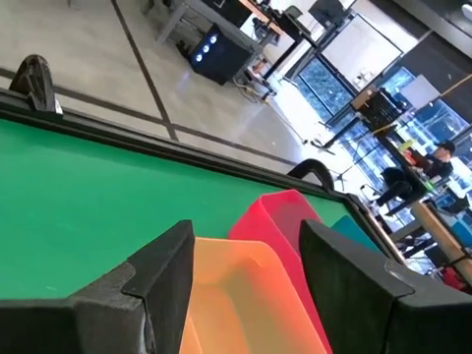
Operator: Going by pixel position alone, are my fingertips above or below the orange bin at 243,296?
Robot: above
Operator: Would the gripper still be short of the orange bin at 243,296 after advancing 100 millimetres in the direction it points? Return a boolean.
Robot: true
